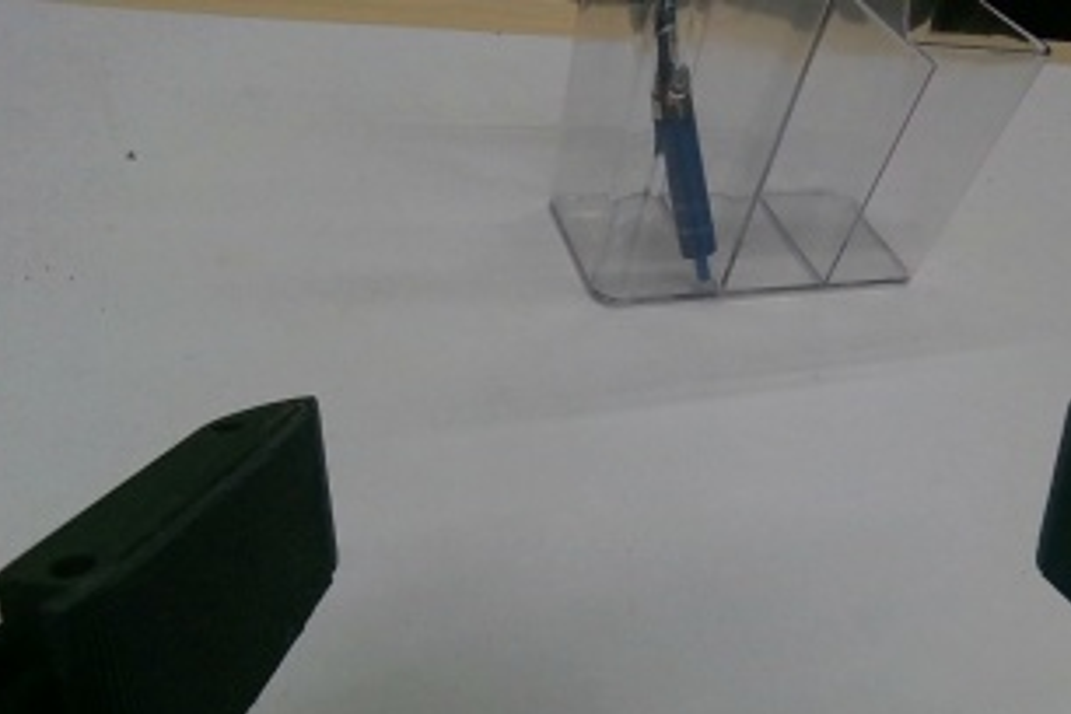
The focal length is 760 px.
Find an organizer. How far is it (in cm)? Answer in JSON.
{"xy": [782, 124], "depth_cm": 20.5}
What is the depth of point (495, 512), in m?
0.181
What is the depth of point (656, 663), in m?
0.165
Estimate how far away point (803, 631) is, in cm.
17.7
